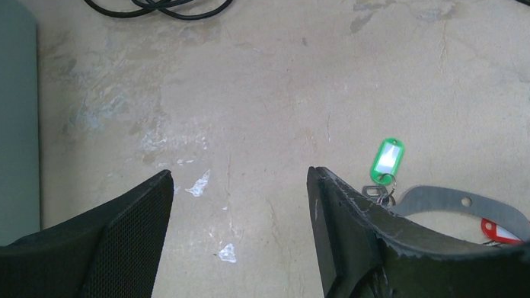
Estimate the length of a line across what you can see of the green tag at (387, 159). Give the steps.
Physical size ≈ 4.8 cm
Endpoints: (378, 184), (396, 139)
Apparent size = √((396 − 378)² + (184 − 139)²) = 48 px
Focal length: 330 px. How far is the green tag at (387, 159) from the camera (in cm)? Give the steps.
Depth = focal length × physical size / apparent size = 330 × 4.8 / 48 = 33.0 cm
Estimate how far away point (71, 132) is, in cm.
35.9
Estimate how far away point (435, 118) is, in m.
0.326
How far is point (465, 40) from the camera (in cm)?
34.7
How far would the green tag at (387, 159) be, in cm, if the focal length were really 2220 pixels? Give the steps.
Depth = focal length × physical size / apparent size = 2220 × 4.8 / 48 = 222.0 cm
